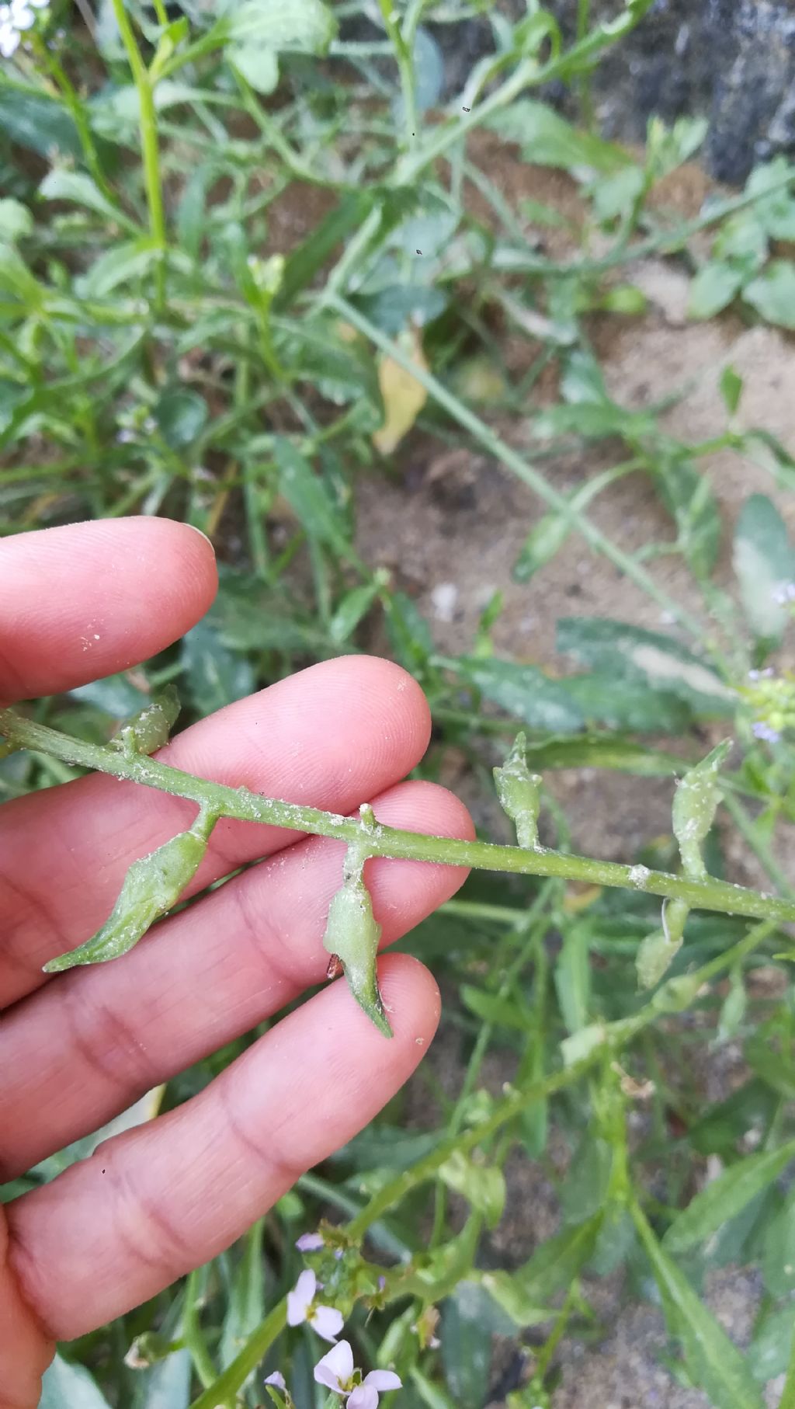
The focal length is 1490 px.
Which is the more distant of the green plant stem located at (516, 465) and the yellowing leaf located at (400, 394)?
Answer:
the yellowing leaf
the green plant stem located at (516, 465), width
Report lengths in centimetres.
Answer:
0.3 centimetres
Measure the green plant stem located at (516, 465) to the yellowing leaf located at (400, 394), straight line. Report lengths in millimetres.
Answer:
54 millimetres
